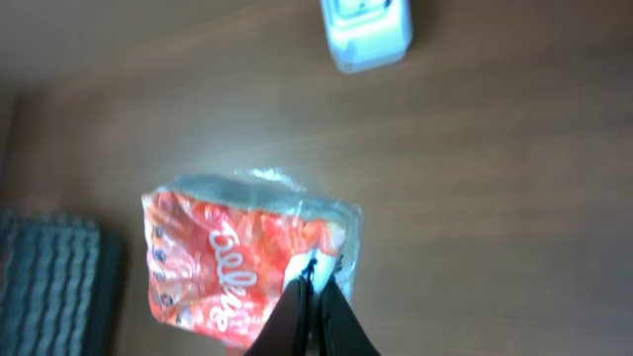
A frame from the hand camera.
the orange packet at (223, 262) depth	10.9 cm
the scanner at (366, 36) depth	38.4 cm
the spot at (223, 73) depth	52.5 cm
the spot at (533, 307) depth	31.4 cm
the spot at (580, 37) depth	34.6 cm
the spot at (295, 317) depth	6.9 cm
